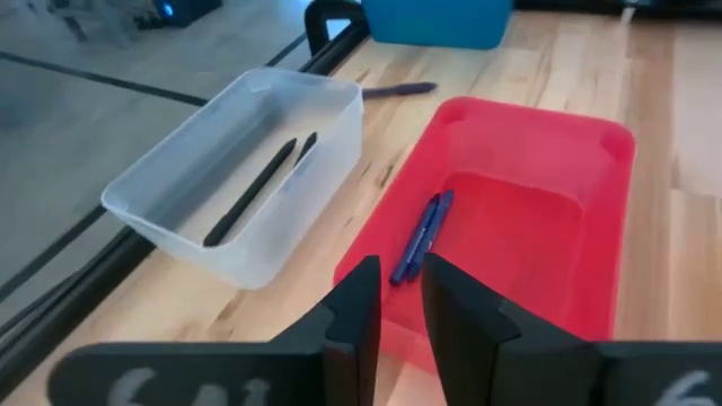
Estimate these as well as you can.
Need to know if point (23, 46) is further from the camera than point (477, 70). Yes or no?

yes

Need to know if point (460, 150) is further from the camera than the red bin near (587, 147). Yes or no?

yes

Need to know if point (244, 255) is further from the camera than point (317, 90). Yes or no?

no

